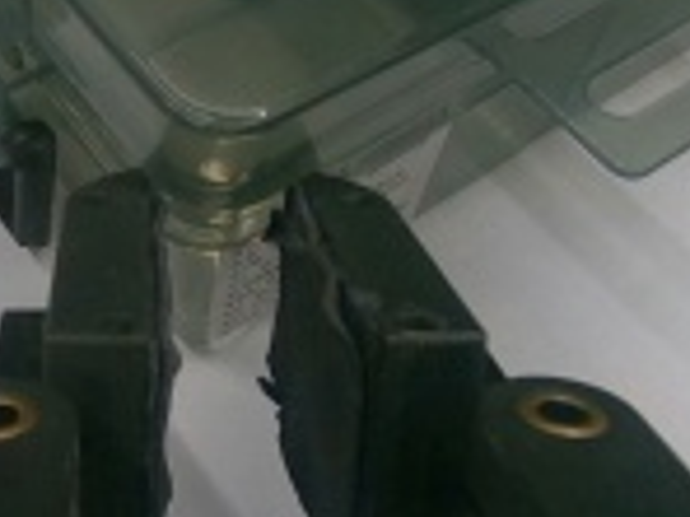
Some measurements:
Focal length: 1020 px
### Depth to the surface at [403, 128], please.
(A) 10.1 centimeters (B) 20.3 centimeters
A

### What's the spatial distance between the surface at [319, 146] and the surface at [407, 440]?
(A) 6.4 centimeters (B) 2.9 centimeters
B

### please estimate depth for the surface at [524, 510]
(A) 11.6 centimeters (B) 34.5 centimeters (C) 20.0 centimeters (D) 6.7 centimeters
D

